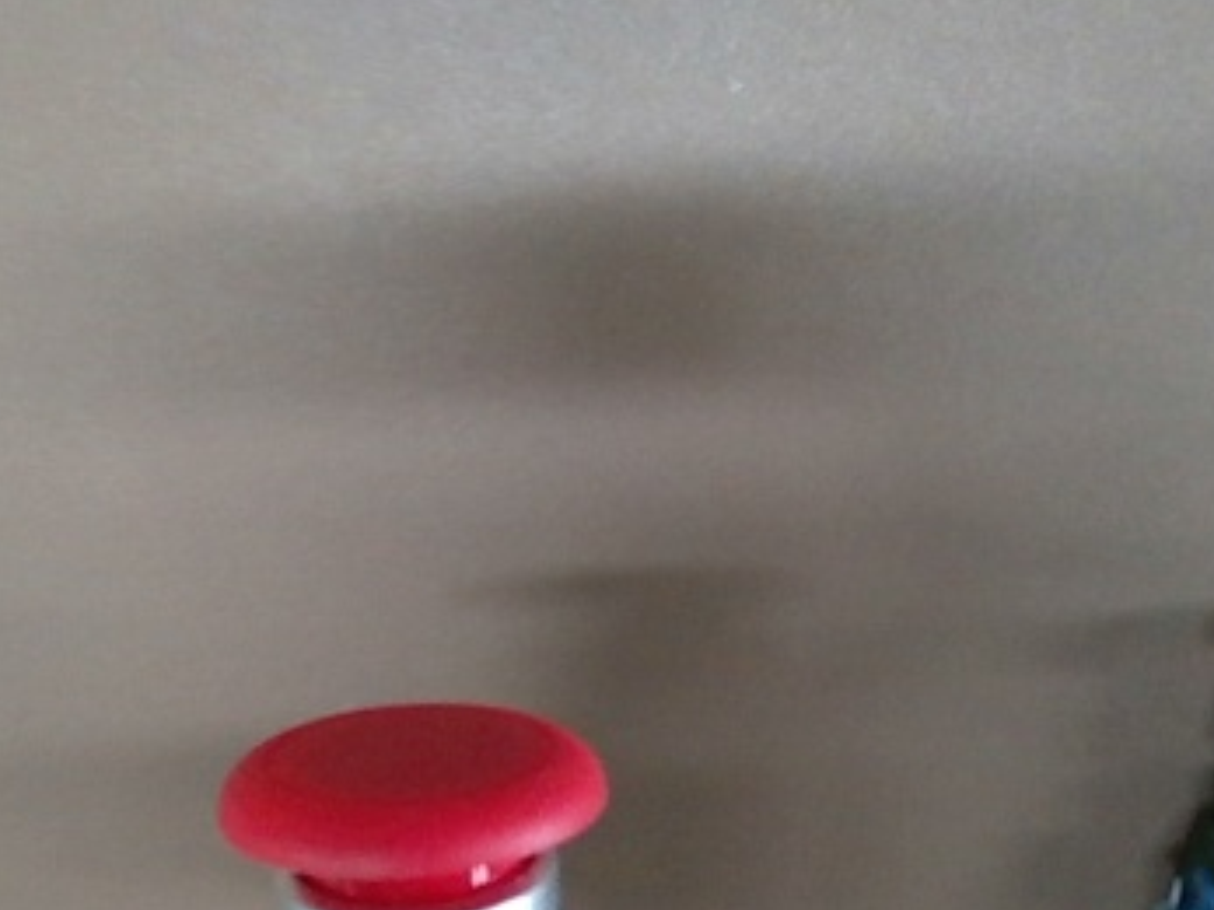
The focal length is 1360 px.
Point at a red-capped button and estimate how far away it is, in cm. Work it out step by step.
Position in the image: (411, 803)
Edge pixels: (222, 808), (603, 808)
Size in pixels = 603 - 222 = 381 px
Actual size ≈ 3.8 cm
Depth = focal length × actual size / size in pixels = 1360 × 3.8 / 381 = 13.6 cm
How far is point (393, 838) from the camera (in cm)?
12.7
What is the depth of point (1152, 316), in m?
0.21
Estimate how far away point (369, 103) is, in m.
0.21
